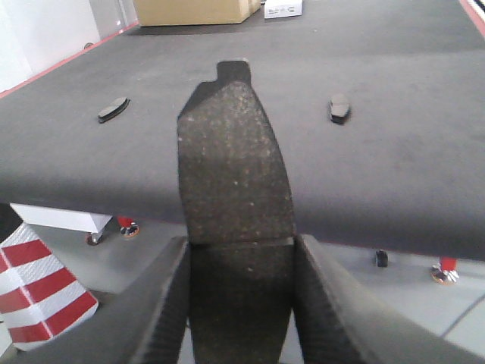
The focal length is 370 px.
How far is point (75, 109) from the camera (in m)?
0.917
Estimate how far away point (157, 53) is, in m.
1.234
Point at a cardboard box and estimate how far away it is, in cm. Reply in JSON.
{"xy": [154, 11], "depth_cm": 151.0}
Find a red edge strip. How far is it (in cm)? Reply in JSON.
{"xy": [5, 92], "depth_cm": 106.7}
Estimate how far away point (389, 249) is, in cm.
53.3
